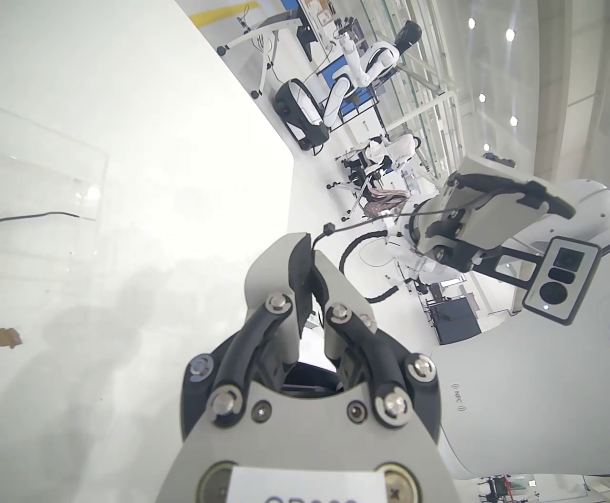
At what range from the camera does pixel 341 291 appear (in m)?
0.101

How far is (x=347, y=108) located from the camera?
3.974m

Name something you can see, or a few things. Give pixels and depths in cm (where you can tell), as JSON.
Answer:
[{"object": "clear bag", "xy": [52, 181]}, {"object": "white counter", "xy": [143, 119], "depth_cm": 25.4}, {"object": "black zip tie", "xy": [327, 228]}]

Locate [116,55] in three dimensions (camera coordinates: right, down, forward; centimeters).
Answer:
(-23.0, -23.3, 24.5)

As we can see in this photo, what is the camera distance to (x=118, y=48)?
25.0cm

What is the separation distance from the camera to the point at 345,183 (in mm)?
3427

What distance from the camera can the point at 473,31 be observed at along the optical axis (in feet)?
12.022

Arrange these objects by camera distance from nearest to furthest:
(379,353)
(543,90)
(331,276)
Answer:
(379,353) → (331,276) → (543,90)

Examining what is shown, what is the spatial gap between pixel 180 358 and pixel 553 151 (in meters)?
5.675

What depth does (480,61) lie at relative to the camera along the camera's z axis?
3.948m

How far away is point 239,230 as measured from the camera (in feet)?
1.104

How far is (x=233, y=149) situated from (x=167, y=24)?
0.231 meters

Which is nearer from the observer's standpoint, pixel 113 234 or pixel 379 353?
pixel 379 353

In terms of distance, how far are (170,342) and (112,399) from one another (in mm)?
57

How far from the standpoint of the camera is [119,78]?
0.786 ft

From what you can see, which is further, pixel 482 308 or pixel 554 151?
pixel 482 308

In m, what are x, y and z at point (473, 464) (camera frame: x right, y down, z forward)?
(0.240, 0.315, 0.305)

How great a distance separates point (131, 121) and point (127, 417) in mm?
285
